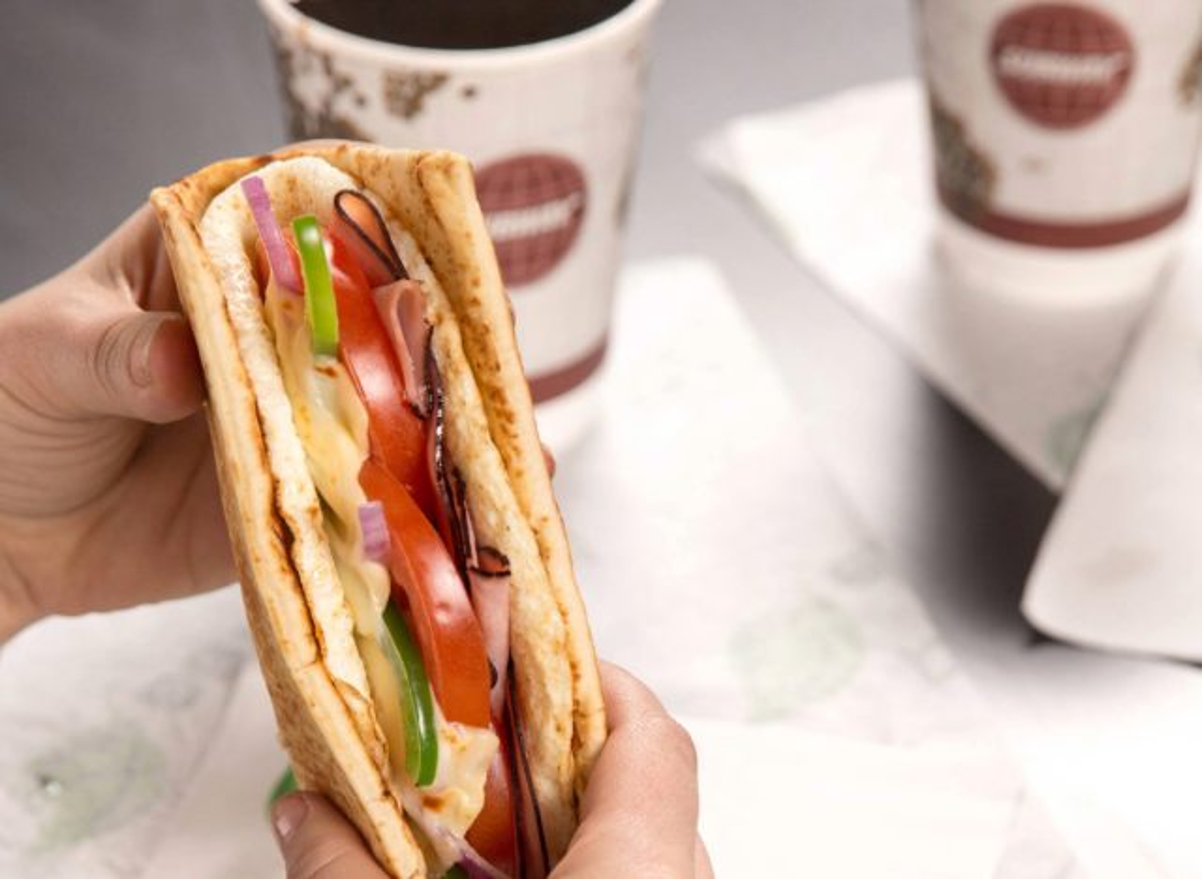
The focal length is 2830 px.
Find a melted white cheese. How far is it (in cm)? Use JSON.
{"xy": [367, 579], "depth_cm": 51.4}
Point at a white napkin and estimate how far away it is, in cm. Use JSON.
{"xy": [902, 280], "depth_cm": 87.0}
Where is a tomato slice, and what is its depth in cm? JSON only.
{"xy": [380, 380], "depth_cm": 51.6}
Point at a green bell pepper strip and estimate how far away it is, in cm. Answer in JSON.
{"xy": [414, 701], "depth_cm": 51.5}
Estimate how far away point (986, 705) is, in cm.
68.6
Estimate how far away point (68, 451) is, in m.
0.636
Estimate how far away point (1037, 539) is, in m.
0.752
